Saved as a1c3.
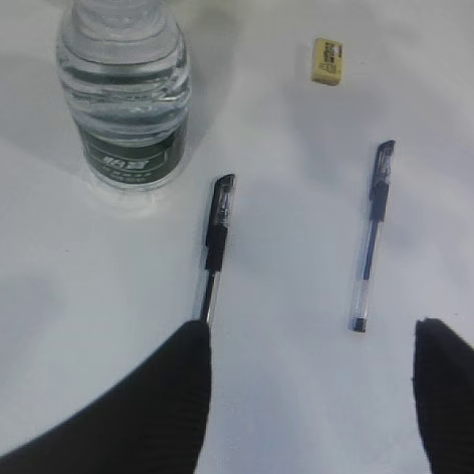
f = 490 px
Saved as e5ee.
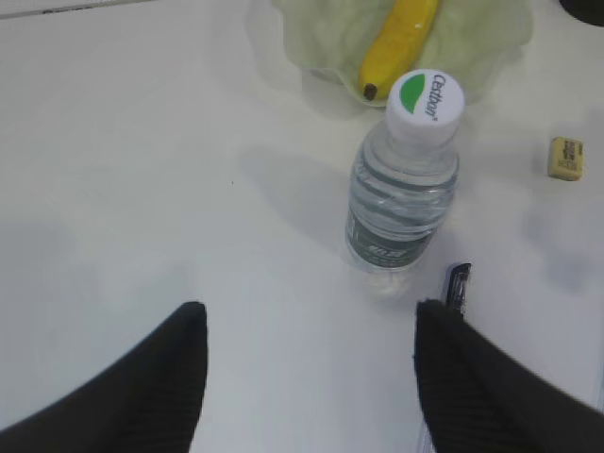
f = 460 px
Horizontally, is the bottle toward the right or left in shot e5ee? right
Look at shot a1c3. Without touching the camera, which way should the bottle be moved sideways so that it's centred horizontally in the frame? right
